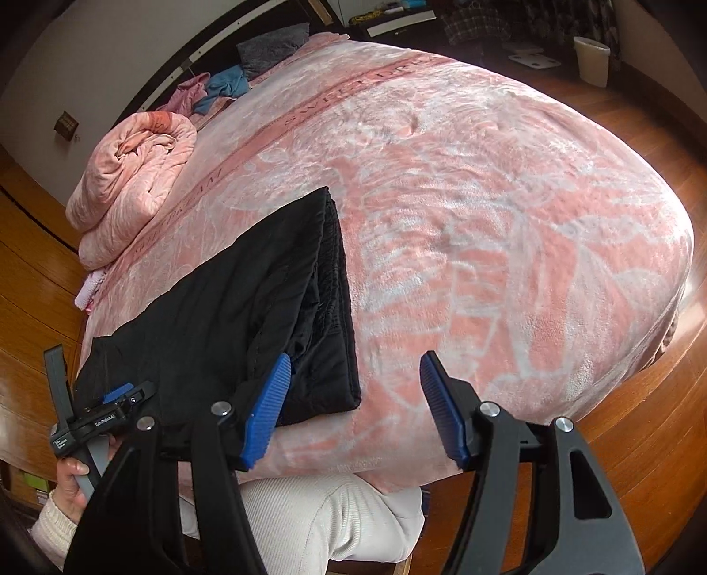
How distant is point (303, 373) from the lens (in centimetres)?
15.7

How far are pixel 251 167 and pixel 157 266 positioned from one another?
0.282 m

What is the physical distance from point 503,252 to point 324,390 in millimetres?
143

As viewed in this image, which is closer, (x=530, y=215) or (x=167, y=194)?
(x=530, y=215)

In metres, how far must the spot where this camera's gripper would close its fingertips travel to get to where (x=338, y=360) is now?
0.030

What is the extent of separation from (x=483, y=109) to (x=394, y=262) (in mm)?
244

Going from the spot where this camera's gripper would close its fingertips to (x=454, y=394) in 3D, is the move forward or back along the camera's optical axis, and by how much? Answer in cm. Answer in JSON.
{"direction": "back", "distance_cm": 4.7}

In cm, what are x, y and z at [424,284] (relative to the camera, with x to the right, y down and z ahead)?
(4.7, -0.4, 17.8)

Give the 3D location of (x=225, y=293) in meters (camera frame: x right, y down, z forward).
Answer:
(-0.117, 0.003, 0.228)

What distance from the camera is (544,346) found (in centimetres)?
12.5

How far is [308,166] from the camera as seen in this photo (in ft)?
1.068

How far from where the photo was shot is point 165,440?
5.8 cm

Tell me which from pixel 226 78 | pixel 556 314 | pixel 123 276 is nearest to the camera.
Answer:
pixel 556 314

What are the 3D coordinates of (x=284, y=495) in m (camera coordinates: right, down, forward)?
(-0.064, 0.190, 0.193)

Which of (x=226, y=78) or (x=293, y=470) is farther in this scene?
(x=226, y=78)

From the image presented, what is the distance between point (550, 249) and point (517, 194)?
0.190ft

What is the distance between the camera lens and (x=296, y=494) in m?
0.197

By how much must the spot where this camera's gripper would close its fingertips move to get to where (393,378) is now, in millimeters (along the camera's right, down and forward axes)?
(22, 16, 26)

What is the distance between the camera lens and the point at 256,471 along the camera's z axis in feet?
0.568

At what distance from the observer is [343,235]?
0.236 m

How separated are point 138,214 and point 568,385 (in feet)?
3.375

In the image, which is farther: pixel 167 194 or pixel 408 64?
pixel 167 194

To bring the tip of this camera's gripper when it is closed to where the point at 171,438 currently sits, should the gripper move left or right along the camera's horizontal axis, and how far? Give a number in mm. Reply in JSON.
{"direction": "left", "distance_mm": 58}

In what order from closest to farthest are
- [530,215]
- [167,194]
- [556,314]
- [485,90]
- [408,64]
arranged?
[556,314], [530,215], [485,90], [408,64], [167,194]

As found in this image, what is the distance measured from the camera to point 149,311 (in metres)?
0.308

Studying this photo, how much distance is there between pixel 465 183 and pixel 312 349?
181mm

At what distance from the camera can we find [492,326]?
0.471ft
